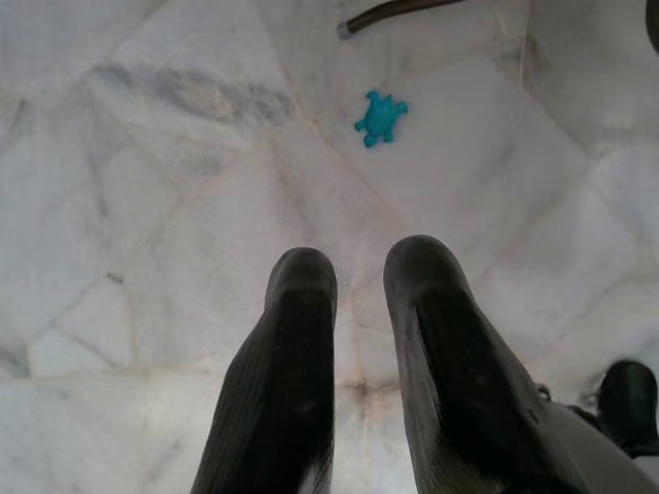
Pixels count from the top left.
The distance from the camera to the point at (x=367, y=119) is 28.1 inches.
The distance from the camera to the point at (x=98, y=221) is 31.1 inches.
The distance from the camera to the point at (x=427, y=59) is 27.9 inches.
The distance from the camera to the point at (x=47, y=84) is 33.1 inches.
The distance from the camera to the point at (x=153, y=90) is 31.1 inches.
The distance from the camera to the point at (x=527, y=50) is 27.2 inches.
